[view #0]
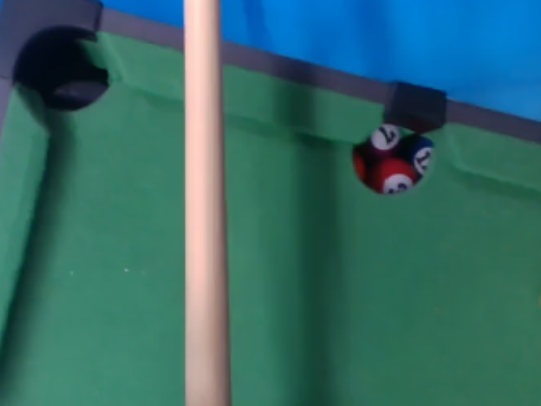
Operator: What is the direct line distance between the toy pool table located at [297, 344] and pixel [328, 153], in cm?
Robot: 8.8 centimeters
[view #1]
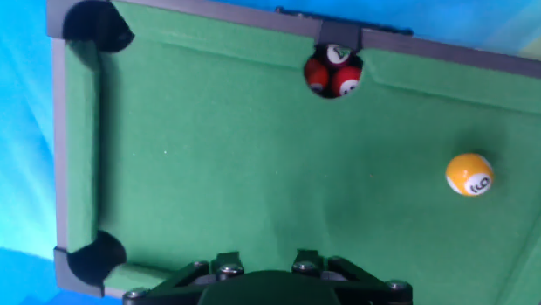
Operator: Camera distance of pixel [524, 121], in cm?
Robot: 23.4 centimeters
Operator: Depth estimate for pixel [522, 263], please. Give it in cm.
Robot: 25.7 centimeters
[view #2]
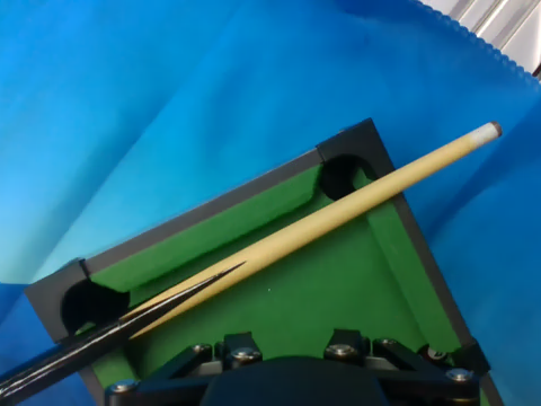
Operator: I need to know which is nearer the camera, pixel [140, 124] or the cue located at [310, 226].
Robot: the cue located at [310, 226]
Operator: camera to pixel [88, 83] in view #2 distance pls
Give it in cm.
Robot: 37.2 centimeters
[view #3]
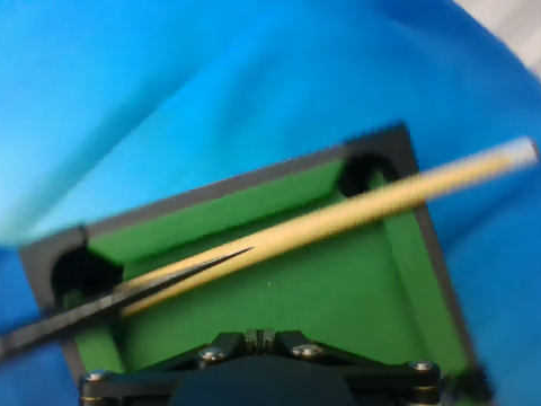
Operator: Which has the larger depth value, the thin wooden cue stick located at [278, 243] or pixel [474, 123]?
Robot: pixel [474, 123]
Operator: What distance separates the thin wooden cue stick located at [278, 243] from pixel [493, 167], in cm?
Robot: 13.2 centimeters
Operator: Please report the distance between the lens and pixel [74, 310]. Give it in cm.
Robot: 28.0 centimeters
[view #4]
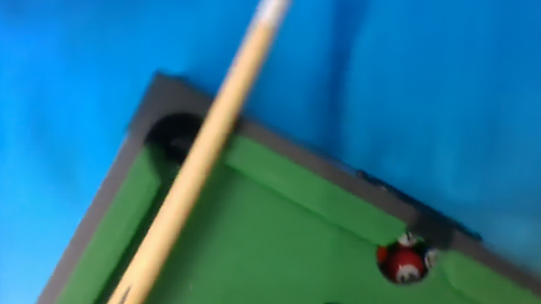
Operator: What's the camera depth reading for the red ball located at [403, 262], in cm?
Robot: 36.9 centimeters
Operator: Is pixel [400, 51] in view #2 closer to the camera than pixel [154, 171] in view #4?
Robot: no
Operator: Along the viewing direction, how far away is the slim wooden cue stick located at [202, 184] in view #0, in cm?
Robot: 18.4 centimeters
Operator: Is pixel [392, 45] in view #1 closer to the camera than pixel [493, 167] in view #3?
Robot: yes
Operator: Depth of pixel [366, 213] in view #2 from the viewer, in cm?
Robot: 31.9 centimeters
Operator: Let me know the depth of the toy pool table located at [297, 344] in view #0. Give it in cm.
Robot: 33.3 centimeters
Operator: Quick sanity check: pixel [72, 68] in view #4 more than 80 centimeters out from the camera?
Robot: no
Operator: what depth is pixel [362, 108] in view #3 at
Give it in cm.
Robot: 36.8 centimeters
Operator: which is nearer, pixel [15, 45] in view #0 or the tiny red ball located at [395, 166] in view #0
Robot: pixel [15, 45] in view #0
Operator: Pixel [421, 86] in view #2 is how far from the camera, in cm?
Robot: 37.8 centimeters
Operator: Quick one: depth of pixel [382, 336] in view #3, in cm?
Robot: 32.4 centimeters
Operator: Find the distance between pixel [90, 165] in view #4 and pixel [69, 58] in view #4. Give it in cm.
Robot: 6.9 centimeters
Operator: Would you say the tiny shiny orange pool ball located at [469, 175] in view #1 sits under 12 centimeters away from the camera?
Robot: no
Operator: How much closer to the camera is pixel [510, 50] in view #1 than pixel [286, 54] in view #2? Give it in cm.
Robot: 10.1 centimeters
